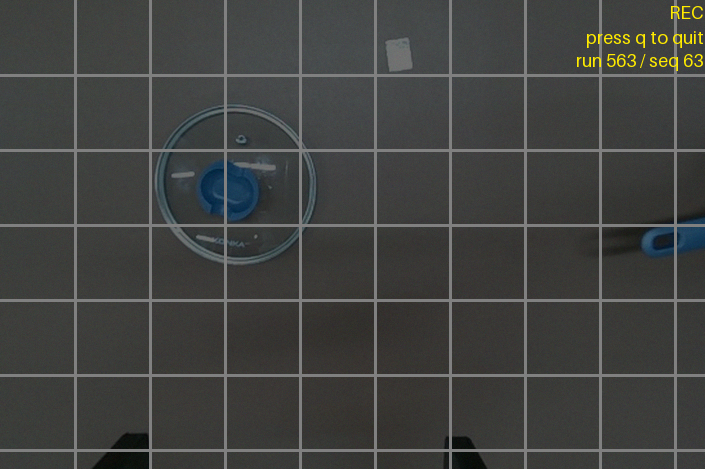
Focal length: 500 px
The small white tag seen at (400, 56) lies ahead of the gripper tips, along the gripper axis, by 37 cm.
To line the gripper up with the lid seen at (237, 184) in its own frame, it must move 10 cm up.
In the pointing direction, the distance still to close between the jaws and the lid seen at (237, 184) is 34 cm.
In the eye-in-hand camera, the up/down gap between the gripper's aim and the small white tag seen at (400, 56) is 24 cm up.
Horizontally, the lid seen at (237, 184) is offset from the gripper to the left.
